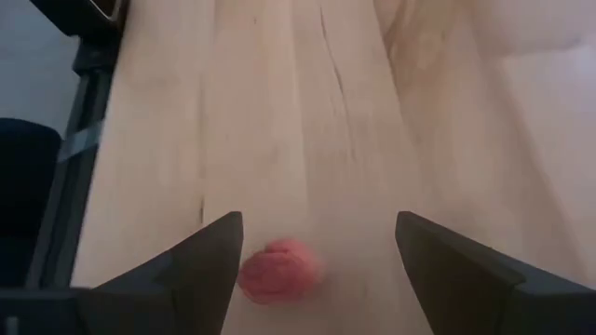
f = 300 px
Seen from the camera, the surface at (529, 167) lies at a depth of 12.9 cm.
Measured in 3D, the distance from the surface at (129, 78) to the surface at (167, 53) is 2.6 cm.
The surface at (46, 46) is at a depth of 141.0 cm.
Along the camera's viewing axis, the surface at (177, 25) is 18.9 cm out.
